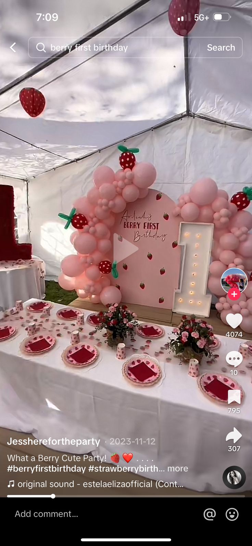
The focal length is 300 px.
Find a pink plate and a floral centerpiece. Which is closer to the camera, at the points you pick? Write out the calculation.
Pink plate: at (218, 386), depth ≈ 176.4 cm
Floral centerpiece: at (192, 339), depth ≈ 194.6 cm
Comparison: 176.4 < 194.6
Answer: pink plate
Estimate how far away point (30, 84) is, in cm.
254.2
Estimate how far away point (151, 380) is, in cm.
183.7
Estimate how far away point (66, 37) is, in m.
1.48
